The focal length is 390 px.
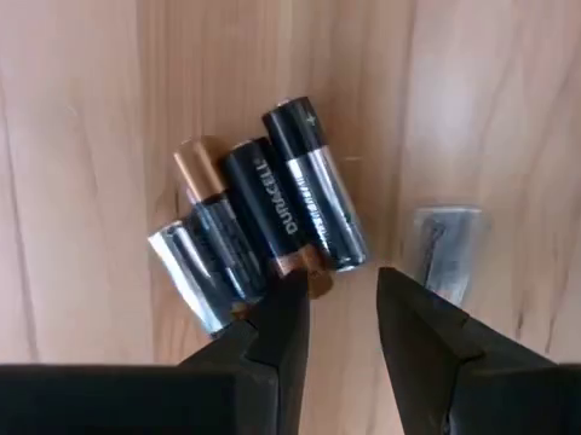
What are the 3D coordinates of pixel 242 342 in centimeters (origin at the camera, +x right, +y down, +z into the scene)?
(-0.8, 2.1, 6.5)

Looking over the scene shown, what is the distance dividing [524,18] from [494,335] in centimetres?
8.4

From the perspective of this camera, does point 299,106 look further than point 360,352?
No

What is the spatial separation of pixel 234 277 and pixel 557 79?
0.336 ft

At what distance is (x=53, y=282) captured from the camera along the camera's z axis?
131 mm

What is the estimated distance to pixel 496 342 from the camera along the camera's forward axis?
63 mm

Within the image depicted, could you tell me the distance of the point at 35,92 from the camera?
0.382 ft

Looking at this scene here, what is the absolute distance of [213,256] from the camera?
11.0 cm

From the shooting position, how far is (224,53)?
0.109 metres

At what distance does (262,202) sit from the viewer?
10.4 cm

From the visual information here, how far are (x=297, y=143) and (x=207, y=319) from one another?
56 millimetres

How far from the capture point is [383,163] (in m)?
0.111

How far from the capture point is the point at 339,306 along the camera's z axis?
0.123 meters

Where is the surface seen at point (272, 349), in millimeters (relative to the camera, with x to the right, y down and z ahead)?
(-3, 22, 63)

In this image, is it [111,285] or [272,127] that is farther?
[111,285]

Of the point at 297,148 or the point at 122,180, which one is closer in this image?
the point at 297,148

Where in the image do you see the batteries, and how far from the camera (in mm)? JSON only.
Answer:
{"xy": [262, 218], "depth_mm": 105}

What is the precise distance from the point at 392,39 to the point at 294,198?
0.050 meters
